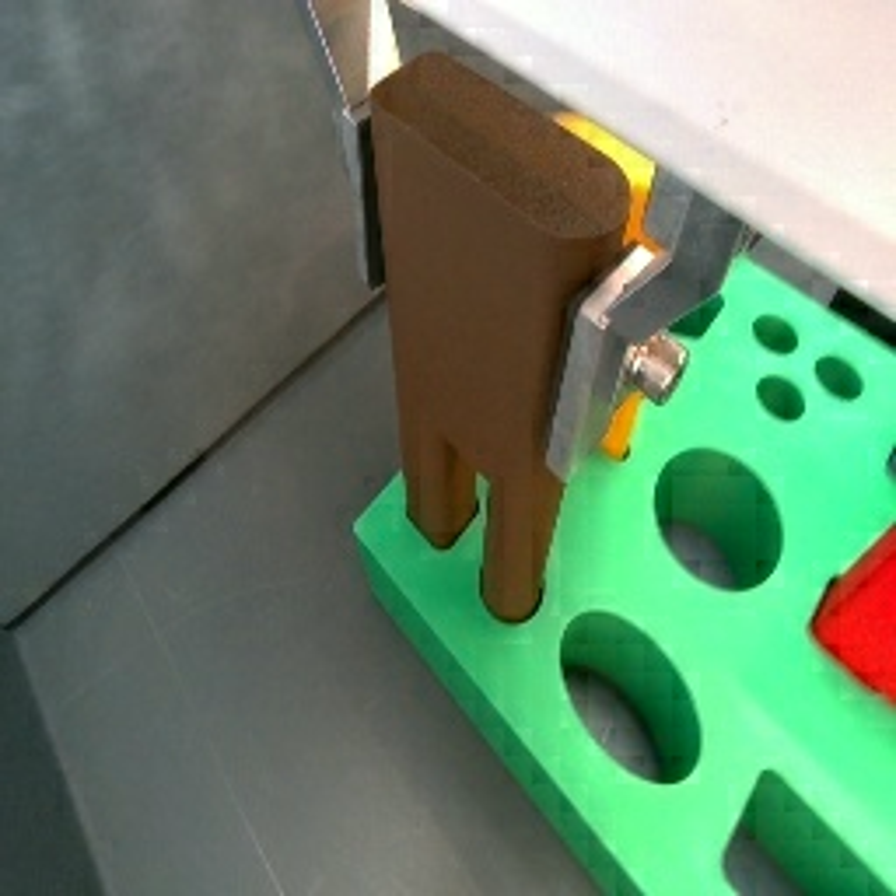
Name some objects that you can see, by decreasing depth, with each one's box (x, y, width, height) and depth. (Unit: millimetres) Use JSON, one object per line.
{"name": "yellow block", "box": [602, 392, 42, 70], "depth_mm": 234}
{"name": "green board with holes", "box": [357, 259, 539, 637], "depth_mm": 219}
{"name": "red block", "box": [812, 525, 84, 179], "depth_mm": 188}

